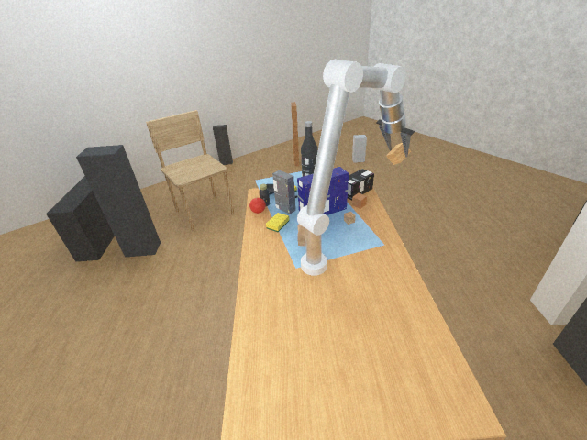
Compare the box at (x=359, y=182) with the block at (x=397, y=154): which one is closer to the camera?
the block
What is the depth value of the bottle at (x=308, y=151)?
about 1.39m
Kindly provide the distance between the block at (x=397, y=154) and the box at (x=359, y=182).
about 0.31m
